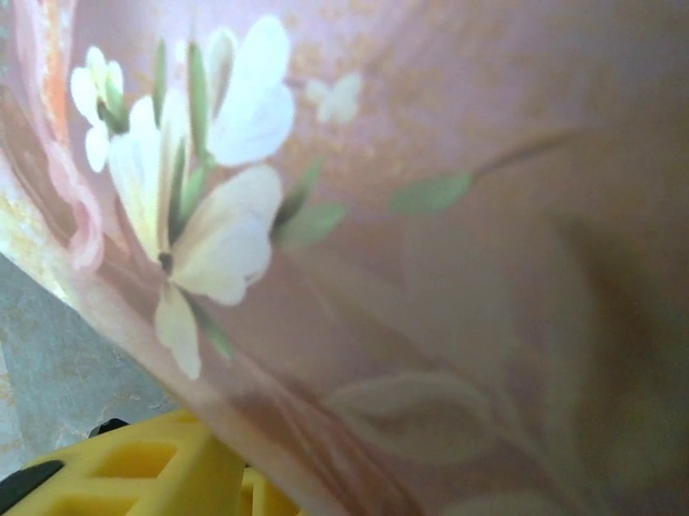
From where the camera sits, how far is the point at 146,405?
247 mm

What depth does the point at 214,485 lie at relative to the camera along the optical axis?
0.233 feet

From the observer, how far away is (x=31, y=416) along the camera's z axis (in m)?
0.409

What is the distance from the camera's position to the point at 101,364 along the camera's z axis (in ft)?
0.911

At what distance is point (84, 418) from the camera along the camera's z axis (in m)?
0.318

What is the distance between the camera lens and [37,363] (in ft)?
1.202

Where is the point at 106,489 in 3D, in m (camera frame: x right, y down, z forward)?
(-0.034, 0.033, 0.058)

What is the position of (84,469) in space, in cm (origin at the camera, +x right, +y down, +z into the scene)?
(-3.9, 3.2, 6.2)

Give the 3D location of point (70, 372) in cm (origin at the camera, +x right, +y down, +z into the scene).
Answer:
(-21.2, 9.0, 31.7)

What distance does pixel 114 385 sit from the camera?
0.272 meters

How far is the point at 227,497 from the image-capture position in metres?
0.077

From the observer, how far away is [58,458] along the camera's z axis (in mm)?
64
